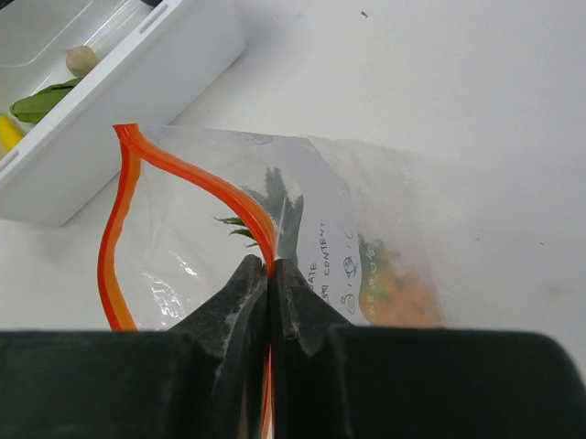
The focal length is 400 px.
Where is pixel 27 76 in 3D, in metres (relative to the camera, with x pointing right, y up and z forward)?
(-0.424, 0.229, 0.606)

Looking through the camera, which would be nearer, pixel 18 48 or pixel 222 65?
pixel 222 65

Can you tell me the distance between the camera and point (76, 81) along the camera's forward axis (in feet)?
1.764

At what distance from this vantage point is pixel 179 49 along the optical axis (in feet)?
1.413

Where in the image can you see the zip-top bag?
(330, 210)

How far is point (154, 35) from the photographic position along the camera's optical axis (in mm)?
379

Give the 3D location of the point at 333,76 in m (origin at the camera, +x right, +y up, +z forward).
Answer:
(0.048, 0.171, 0.472)

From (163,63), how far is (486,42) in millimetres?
352

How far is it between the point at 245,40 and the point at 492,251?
1.307ft

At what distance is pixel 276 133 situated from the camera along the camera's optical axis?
471 millimetres

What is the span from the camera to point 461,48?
0.436m

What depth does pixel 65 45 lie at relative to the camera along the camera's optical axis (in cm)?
61.2

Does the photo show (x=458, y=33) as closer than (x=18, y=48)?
Yes

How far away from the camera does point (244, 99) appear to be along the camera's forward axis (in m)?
0.500

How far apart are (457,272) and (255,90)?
1.044 ft

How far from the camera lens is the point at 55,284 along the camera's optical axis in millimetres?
502

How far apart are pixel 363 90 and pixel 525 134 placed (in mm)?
172

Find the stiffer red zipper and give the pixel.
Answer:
(119, 210)
